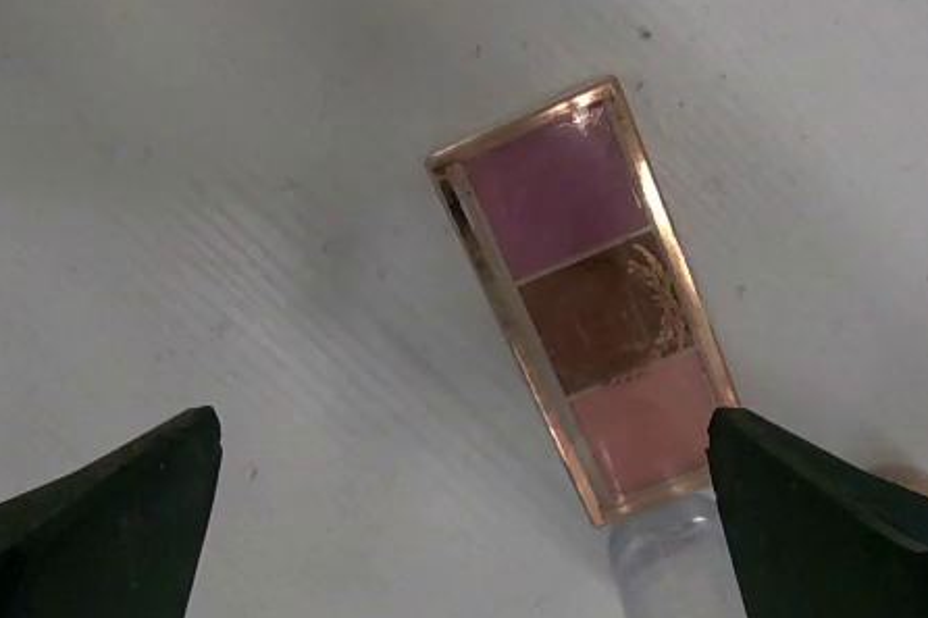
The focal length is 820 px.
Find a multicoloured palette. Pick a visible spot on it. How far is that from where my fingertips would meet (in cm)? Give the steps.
Where the fingertips would meet: at (458, 426), depth ≈ 14.9 cm
Multicoloured palette: at (550, 196), depth ≈ 19.1 cm
Forward = object depth - fingertip depth = 19.1 - 14.9 = 4.2 cm
Right of the fingertips ≈ 2.1 cm
Down from the fingertips ≈ -4.7 cm
Distance = sqrt(forward^2 + right^2 + down^2) = sqrt(4.2^2 + 2.1^2 + (-4.7)^2) = 6.6 cm
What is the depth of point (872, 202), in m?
0.194
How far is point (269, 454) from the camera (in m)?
0.214
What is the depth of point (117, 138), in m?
0.187
